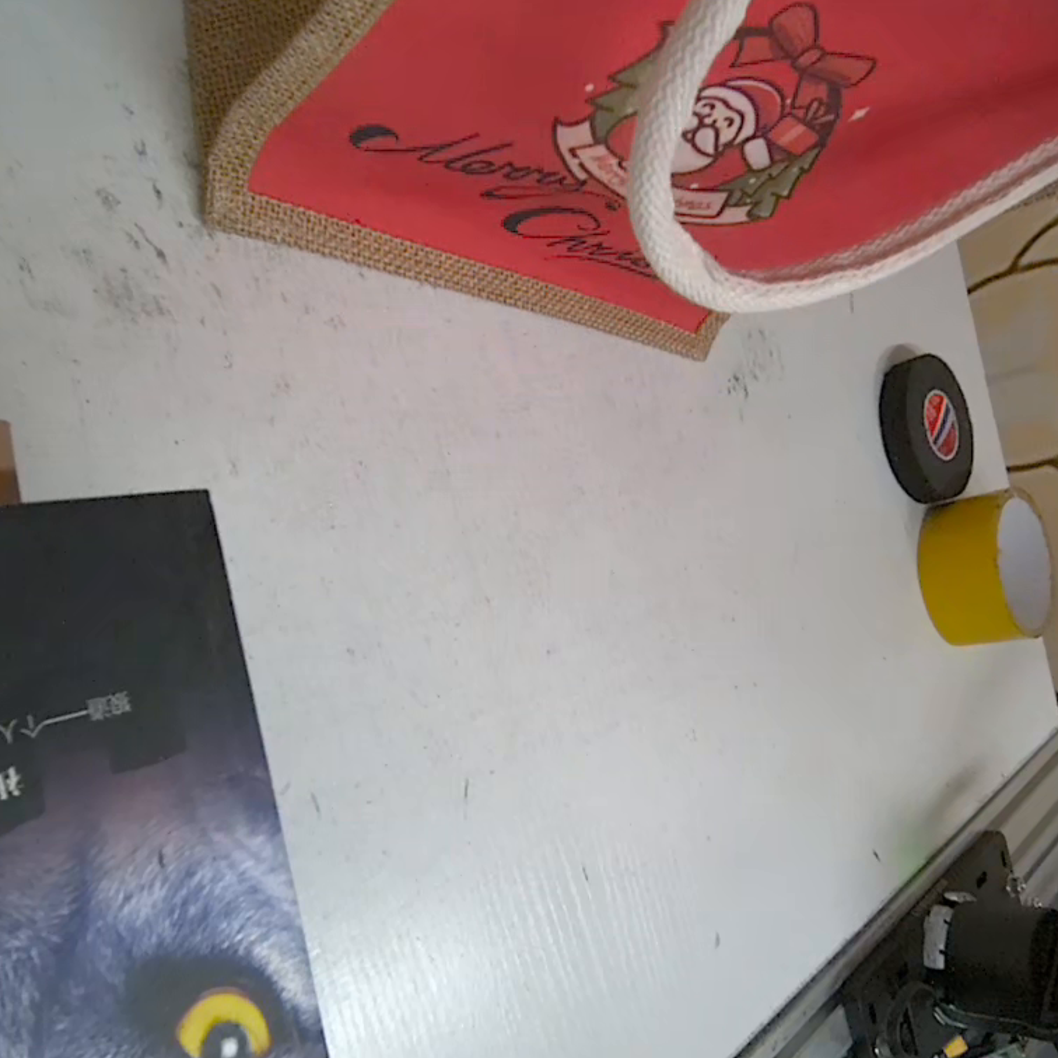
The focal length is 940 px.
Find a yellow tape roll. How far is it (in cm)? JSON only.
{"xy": [987, 575], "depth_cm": 56.4}
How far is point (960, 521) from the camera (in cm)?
58.4
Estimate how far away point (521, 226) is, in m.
0.349
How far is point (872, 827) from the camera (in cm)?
52.6
